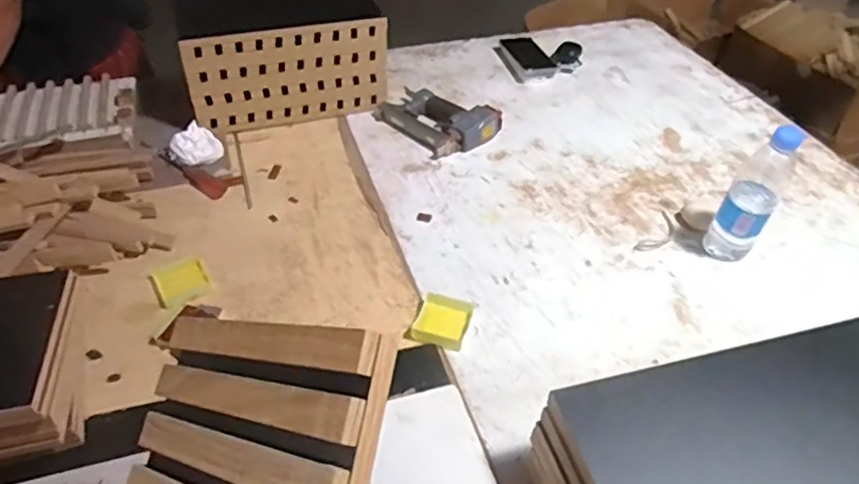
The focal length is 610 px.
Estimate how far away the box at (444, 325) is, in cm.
78.6
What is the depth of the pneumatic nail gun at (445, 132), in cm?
111.7
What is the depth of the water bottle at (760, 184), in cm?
82.1
